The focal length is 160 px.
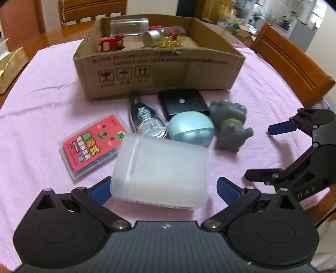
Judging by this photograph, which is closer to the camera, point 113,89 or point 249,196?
point 249,196

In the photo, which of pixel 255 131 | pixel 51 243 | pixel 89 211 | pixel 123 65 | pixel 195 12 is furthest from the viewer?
pixel 195 12

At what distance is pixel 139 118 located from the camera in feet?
0.633

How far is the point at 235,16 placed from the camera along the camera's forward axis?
252.2 centimetres

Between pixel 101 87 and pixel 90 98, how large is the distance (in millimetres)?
26

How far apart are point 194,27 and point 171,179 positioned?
0.402 metres

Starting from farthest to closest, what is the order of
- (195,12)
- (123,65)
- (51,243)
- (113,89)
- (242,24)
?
(195,12) > (242,24) > (113,89) > (123,65) > (51,243)

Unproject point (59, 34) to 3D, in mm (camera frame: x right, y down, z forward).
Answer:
(-394, -393, 367)

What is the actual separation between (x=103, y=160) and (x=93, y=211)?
0.101 m

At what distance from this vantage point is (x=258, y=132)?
0.225 metres

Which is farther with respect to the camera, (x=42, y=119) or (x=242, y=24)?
(x=242, y=24)

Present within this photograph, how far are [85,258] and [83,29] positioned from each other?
0.614 m

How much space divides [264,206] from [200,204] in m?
0.051

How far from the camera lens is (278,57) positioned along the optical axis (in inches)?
16.65

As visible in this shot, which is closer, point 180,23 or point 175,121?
point 175,121

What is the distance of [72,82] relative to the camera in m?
0.229

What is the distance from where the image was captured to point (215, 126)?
0.211 metres

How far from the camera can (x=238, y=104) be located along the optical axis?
0.191 m

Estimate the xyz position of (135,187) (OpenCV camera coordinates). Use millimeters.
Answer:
(-23, 35, 114)

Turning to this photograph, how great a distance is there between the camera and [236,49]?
21.6 centimetres

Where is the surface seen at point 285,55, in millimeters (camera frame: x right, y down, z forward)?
(450, -325, 390)

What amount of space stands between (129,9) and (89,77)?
2.026m

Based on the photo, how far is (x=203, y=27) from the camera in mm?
293
